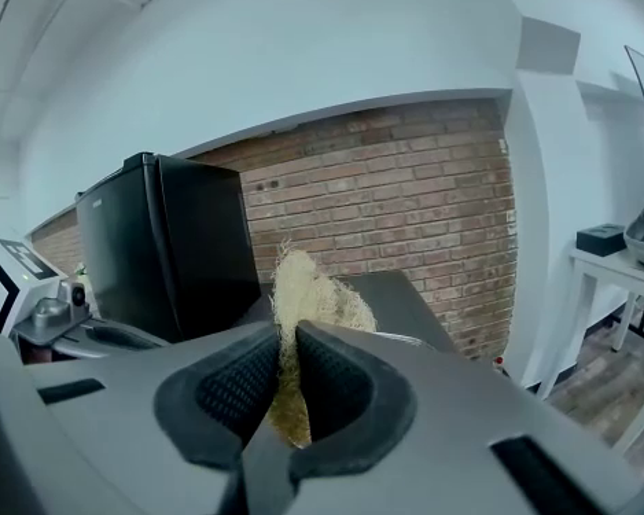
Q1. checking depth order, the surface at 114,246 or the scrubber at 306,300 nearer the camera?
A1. the scrubber at 306,300

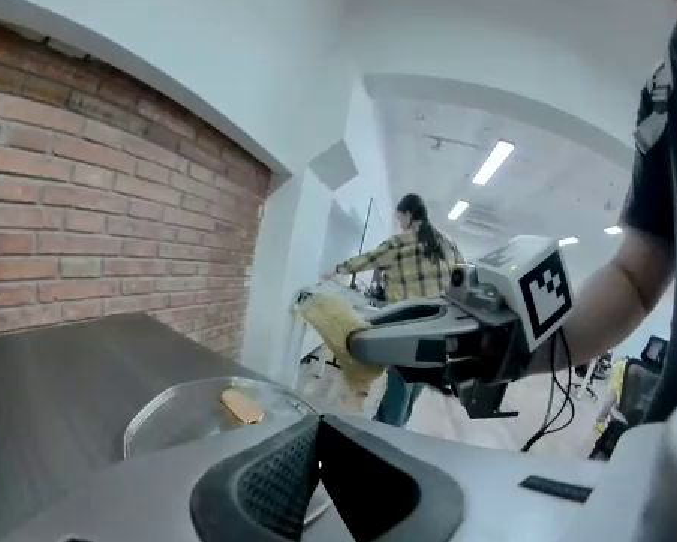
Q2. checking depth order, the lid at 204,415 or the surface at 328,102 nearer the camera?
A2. the lid at 204,415

